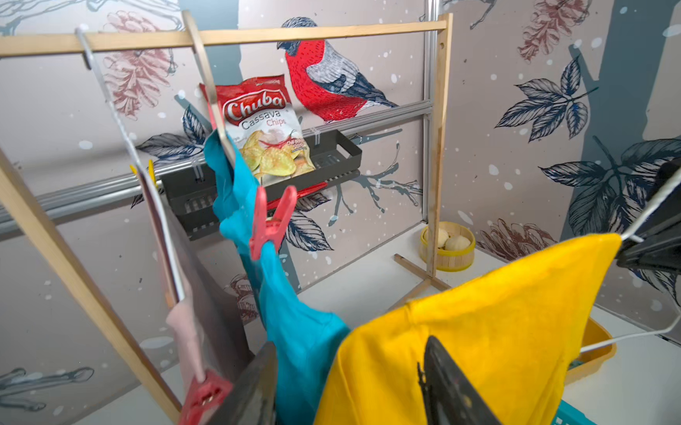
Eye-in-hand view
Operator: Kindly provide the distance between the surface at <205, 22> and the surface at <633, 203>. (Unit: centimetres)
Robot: Approximately 97.0 centimetres.
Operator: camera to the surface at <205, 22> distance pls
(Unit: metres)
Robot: Estimated at 0.512 metres.
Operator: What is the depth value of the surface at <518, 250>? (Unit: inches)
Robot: 32.2 inches from the camera.
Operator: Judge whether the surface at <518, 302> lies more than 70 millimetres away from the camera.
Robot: Yep
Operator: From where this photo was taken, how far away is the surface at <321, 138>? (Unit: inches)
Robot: Roughly 26.1 inches from the viewpoint.
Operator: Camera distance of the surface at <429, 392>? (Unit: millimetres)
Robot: Somewhere near 91 millimetres.
